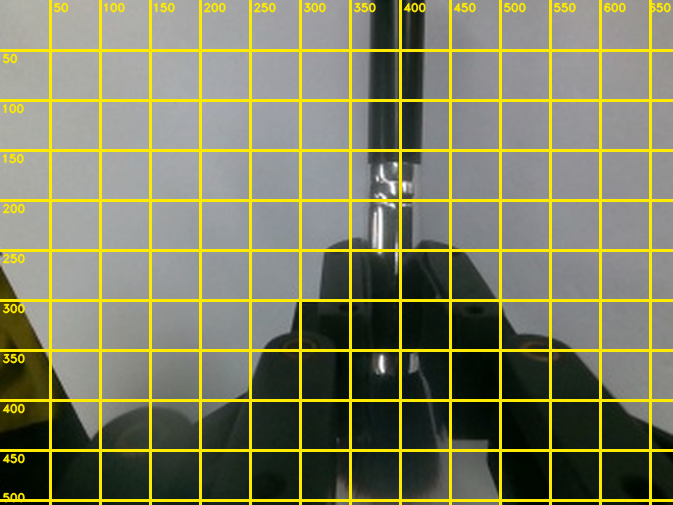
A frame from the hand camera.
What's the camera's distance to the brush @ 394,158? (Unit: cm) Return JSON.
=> {"result_cm": 8.4}
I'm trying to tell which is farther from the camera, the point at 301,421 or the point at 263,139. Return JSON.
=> {"result": "point at 263,139"}
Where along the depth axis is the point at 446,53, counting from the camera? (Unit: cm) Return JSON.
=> {"result_cm": 13.1}
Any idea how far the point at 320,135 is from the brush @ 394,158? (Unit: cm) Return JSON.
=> {"result_cm": 6.3}
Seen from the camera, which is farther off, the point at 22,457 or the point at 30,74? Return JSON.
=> {"result": "point at 22,457"}
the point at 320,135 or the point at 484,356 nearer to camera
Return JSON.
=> {"result": "point at 484,356"}
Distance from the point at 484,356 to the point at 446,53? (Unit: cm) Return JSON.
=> {"result_cm": 9.5}
